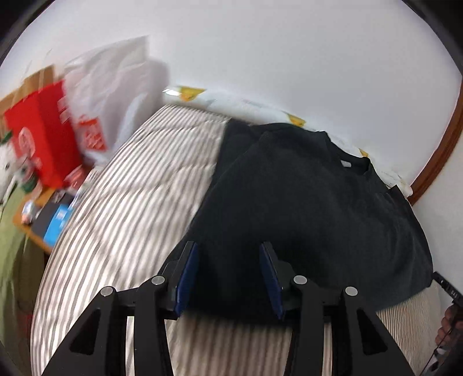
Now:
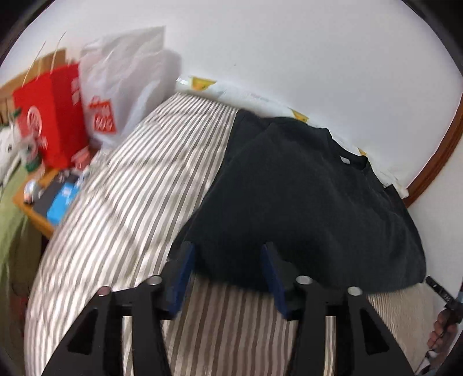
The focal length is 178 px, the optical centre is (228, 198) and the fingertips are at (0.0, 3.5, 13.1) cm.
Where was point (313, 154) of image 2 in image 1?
[311, 160]
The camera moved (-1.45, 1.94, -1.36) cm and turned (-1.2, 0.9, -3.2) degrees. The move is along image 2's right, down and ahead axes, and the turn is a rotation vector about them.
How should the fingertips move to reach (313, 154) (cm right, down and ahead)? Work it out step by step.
Same point in image 1: (311, 160)
Lens distortion: too large to triangulate
Depth: about 28.9 cm
Right of the camera: about 15.4 cm
Down from the camera: about -8.0 cm
Offset = (right, down, depth) - fingertips = (15.4, -8.0, 28.9) - (0.0, 3.5, 13.1) = (15.4, -11.5, 15.8) cm
Between the fingers? no
